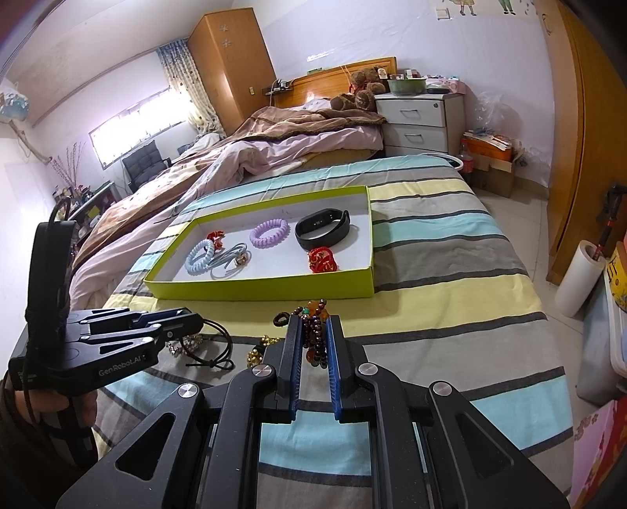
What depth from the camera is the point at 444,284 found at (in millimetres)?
183

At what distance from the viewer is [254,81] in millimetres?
1941

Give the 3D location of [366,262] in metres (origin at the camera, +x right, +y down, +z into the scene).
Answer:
(0.053, 0.000, 0.229)

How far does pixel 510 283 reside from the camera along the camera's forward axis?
6.20 inches

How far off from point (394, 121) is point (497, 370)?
1.308m

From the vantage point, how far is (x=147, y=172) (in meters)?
2.081

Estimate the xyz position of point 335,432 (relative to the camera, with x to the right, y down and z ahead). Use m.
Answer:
(0.015, 0.106, 0.122)

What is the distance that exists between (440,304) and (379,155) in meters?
1.328

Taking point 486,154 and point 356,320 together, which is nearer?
point 356,320

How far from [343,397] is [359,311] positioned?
128mm

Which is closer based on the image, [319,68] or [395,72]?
[395,72]

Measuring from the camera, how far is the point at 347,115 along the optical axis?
1.179 m

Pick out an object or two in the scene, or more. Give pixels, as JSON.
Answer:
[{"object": "beaded bracelet", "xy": [314, 319]}]

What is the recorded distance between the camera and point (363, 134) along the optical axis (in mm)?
1078

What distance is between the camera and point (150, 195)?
3.806 ft

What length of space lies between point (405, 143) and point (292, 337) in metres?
1.339

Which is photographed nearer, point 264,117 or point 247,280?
point 247,280

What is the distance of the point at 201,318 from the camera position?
198 millimetres
